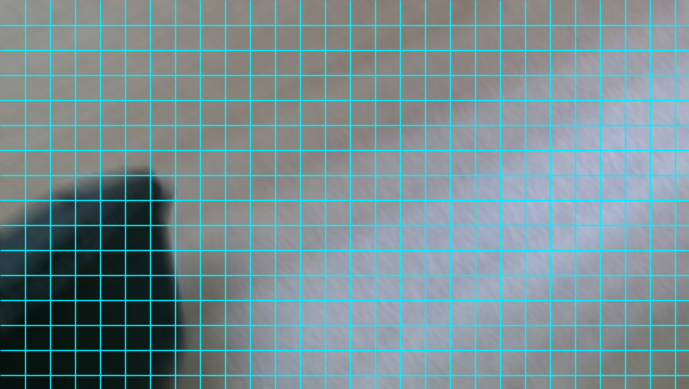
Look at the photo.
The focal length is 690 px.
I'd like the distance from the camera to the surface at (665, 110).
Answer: The camera sees the surface at (665, 110) at a depth of 4.1 in.
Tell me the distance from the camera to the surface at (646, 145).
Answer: The surface at (646, 145) has a depth from the camera of 4.0 in.
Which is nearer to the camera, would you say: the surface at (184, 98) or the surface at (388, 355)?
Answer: From the camera's viewpoint, the closer of the surface at (184, 98) and the surface at (388, 355) is the surface at (388, 355).
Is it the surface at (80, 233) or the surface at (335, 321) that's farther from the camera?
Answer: Of the surface at (80, 233) and the surface at (335, 321), the one sitting further away is the surface at (335, 321).
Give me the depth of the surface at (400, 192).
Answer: Judging by eye, the surface at (400, 192) is 4.1 in from the camera.
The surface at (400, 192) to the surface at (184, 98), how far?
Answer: Measured in 3D, the distance from the surface at (400, 192) to the surface at (184, 98) is 1.6 in.
